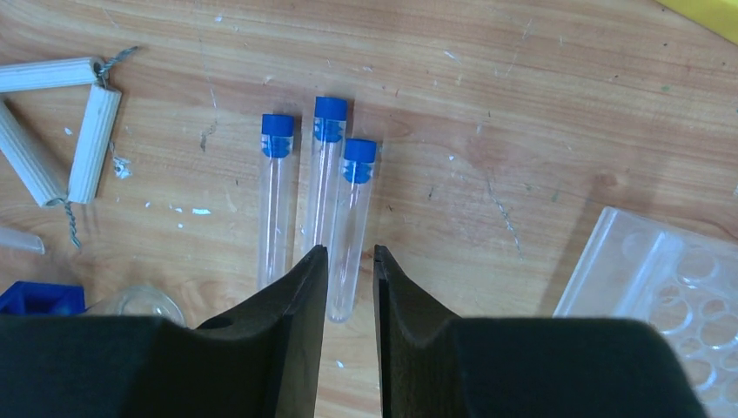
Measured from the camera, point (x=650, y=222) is 0.154 metres away.
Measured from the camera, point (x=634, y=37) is 0.139 metres away.
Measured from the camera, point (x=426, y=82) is 0.150 metres away.
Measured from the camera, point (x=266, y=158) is 0.161 metres away.
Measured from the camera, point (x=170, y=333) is 0.037 metres away.
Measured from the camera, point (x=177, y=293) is 0.186 metres away.
